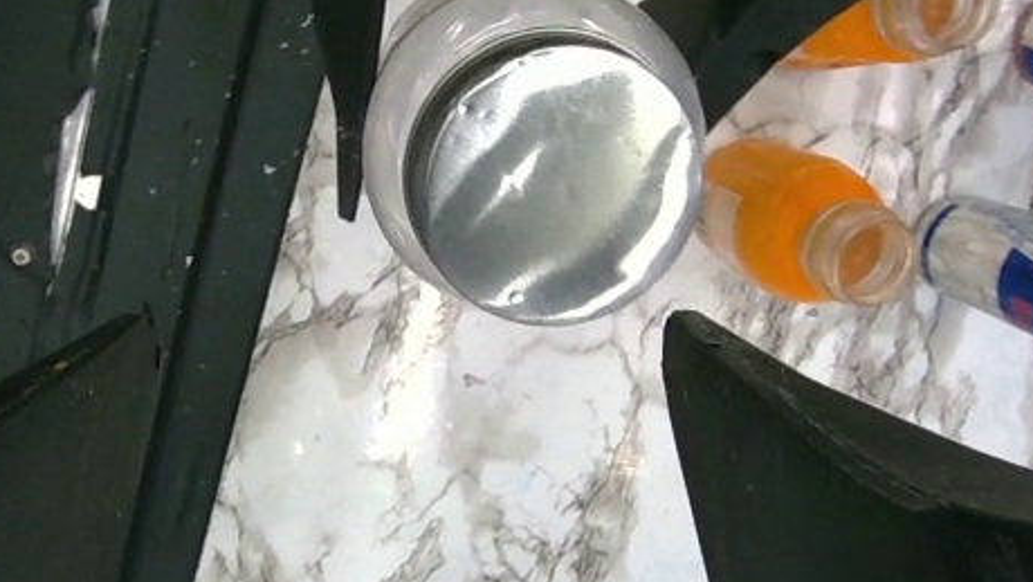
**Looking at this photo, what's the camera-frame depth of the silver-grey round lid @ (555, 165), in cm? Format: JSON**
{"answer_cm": 15.9}

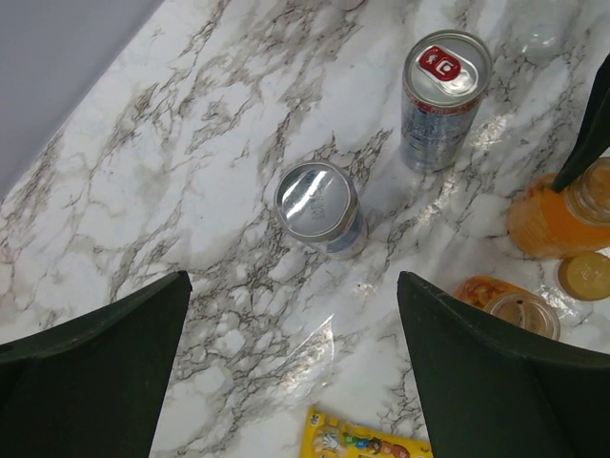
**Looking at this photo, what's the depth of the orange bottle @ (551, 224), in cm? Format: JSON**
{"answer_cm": 24.9}

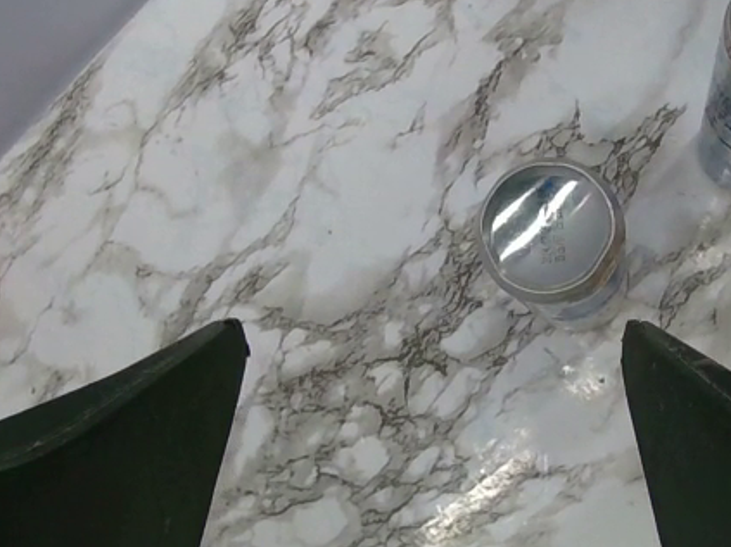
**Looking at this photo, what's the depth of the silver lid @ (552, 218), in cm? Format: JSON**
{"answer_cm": 23.2}

